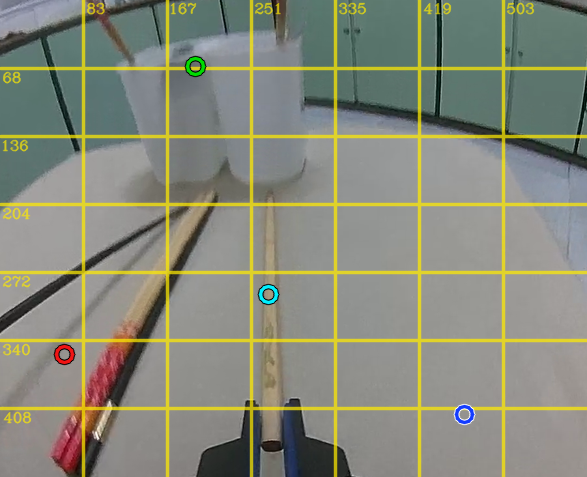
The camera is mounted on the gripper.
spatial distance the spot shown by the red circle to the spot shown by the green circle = 23 centimetres
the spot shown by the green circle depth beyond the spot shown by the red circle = 9 centimetres
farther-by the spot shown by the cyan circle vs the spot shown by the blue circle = 7 centimetres
